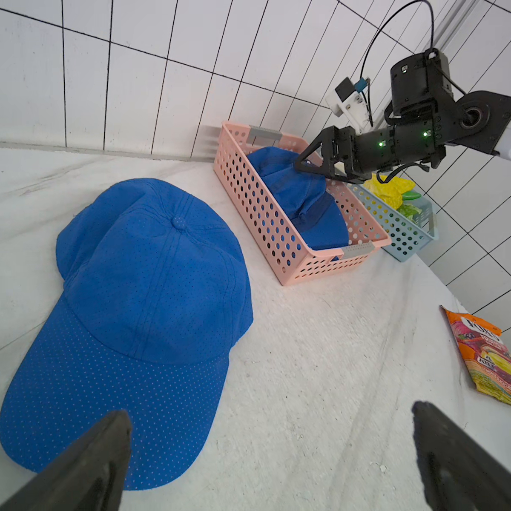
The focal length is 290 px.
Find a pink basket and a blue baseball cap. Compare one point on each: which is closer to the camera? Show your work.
Pink basket: at (299, 263), depth ~ 38.3 cm
Blue baseball cap: at (151, 316), depth ~ 22.8 cm
Depths: 22.8 < 38.3
Closer to the camera: blue baseball cap
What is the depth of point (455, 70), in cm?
64.6
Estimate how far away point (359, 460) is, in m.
0.306
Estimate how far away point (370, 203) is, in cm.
56.2
